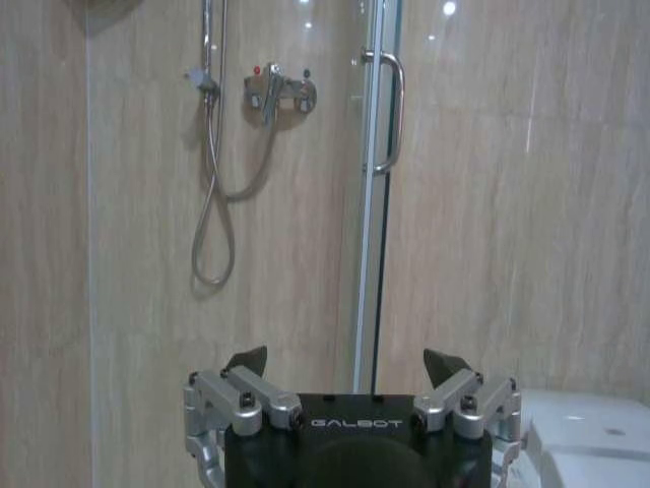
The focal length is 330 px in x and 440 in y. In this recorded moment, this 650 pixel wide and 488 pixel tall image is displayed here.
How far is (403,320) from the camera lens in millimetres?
1023

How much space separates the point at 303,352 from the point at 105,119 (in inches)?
31.05

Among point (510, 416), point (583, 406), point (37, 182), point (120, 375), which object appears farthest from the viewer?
point (120, 375)

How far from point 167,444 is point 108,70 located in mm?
880

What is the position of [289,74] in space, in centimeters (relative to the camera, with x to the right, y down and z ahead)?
(-12.2, -37.7, 96.7)

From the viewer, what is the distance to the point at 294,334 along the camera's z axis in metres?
1.023

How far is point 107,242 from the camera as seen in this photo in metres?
0.997

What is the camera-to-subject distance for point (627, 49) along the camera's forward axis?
0.962 meters

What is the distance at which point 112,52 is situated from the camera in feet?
3.120

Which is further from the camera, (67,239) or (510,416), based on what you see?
(67,239)

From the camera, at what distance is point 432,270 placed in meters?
1.011

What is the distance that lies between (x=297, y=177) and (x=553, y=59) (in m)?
0.795

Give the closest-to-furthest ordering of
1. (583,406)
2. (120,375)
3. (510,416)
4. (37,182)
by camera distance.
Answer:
(510,416) → (37,182) → (583,406) → (120,375)

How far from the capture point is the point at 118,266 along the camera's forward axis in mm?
1004

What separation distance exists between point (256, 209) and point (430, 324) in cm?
59.6

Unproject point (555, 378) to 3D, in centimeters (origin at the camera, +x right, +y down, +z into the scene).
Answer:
(70.8, 31.5, 103.8)

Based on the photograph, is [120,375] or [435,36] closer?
[435,36]

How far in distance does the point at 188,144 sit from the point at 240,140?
155mm

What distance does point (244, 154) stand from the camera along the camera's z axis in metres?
0.980

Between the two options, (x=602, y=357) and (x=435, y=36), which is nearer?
(x=435, y=36)

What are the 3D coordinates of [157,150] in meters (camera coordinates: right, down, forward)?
(-0.518, -0.212, 0.977)

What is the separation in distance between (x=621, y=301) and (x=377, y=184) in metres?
0.951

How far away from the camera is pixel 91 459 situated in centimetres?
105.5
